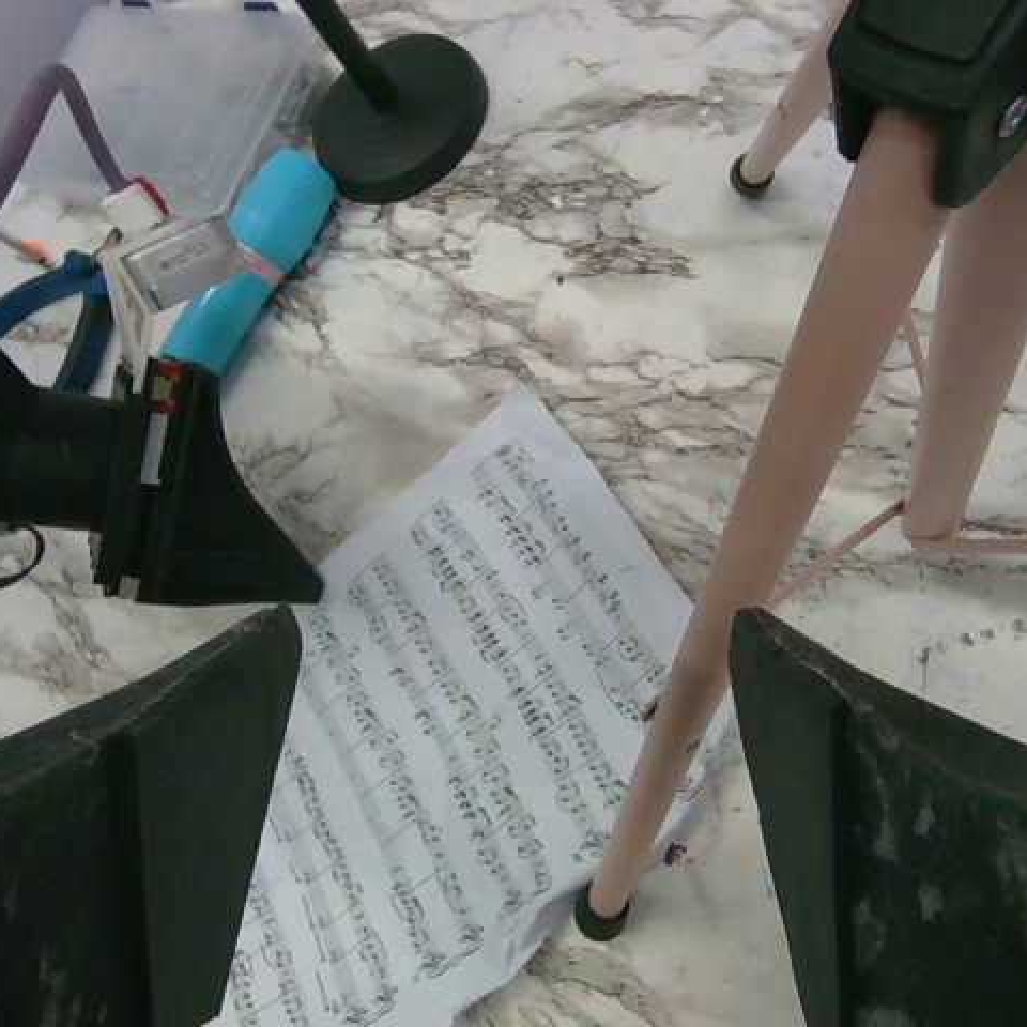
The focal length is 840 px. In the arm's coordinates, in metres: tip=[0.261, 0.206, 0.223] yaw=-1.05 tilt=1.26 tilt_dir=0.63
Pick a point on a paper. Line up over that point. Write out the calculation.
Paper: at (488, 642)
Where the gripper would land: (707, 746)
Offset right in the image ≈ -0.093 m
Offset up in the image ≈ 0.050 m
Image right, in the arm's axes = (cos(yaw), sin(yaw)) = (cos(-1.05), sin(-1.05)) = (0.498, -0.867)
Image up, in the arm's axes = (-sin(yaw), cos(yaw)) = (0.867, 0.498)
Move = offset right × image right + offset up × image up = -0.093 × (0.498, -0.867) + 0.050 × (0.867, 0.498) = (-0.003, 0.106) m
Target = tip + move = (0.261, 0.206) + (-0.003, 0.106) = (0.258, 0.312) m
Length of the move = √((-0.003)² + 0.106²) = 0.106 m
Lined up before moving (within 0.02 m)? 0.106 ≥ 0.02, so no
